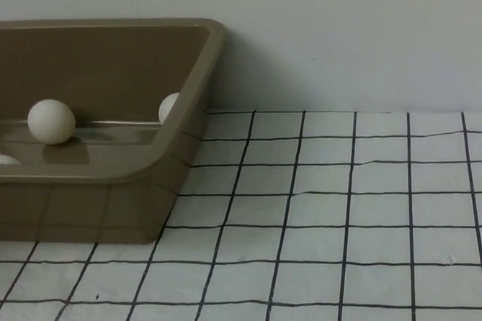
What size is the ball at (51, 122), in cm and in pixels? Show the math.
Physical size: about 4.0 cm
Edges: (51, 99), (51, 144)
Apparent size = 144 - 99 = 45 px
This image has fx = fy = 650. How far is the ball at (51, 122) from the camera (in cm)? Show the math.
Depth = focal length * physical size / apparent size = 650 * 4.0 / 45 = 57.8 cm
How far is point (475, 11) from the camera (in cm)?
53.1
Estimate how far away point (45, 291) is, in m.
0.468
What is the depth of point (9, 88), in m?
0.619
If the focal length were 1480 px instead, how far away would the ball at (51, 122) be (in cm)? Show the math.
Depth = focal length * physical size / apparent size = 1480 * 4.0 / 45 = 131.6 cm
